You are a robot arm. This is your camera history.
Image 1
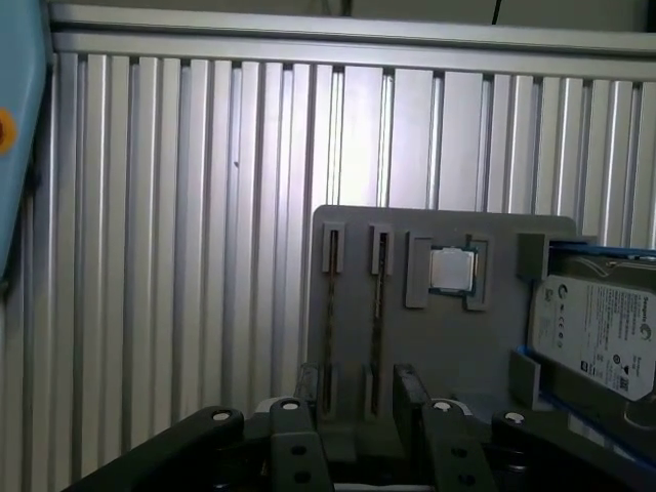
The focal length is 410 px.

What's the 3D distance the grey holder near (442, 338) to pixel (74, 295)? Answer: It's about 11.5 inches.
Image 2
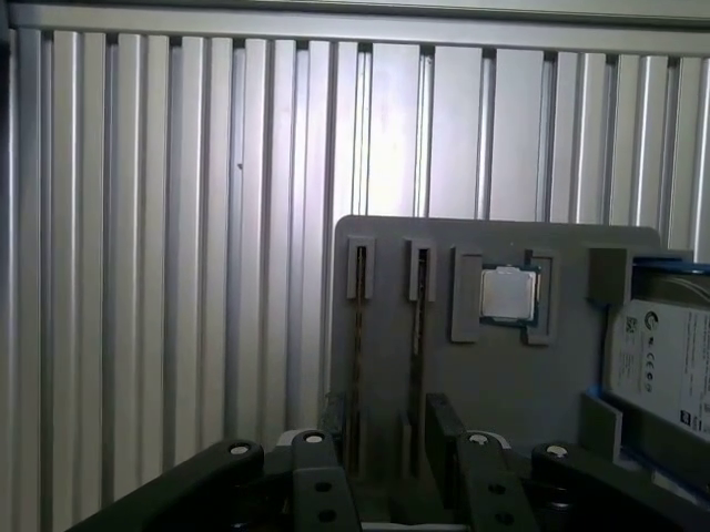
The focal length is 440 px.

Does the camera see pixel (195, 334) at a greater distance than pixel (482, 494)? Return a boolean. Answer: true
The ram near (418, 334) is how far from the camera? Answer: 10.6 inches from the camera.
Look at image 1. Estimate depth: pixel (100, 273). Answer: The depth is 12.6 inches.
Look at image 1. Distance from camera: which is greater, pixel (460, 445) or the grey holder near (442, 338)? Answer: The farther one is the grey holder near (442, 338).
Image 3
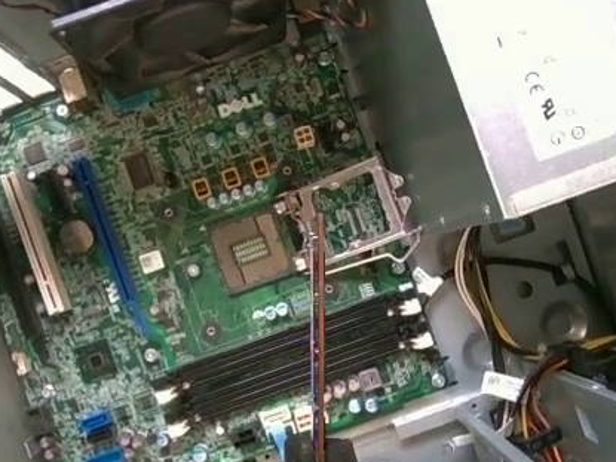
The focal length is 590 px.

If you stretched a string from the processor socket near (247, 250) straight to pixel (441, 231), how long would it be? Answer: I get 4.5 inches.
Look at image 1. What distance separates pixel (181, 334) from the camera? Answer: Roughly 12.6 inches.
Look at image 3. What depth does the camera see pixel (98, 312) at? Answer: Estimated at 13.4 inches.
